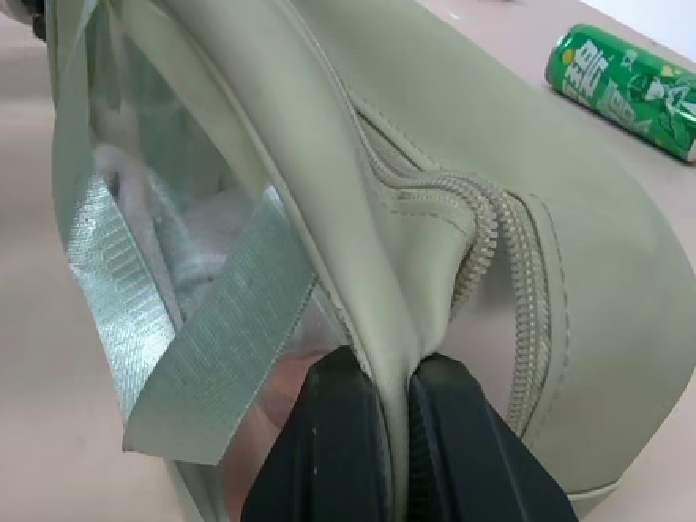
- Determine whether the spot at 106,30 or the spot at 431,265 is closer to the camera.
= spot at 431,265
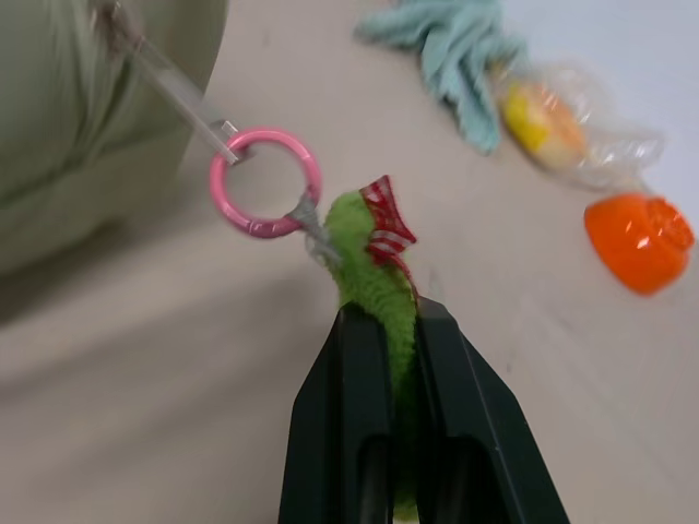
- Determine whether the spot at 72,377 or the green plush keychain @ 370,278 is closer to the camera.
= green plush keychain @ 370,278
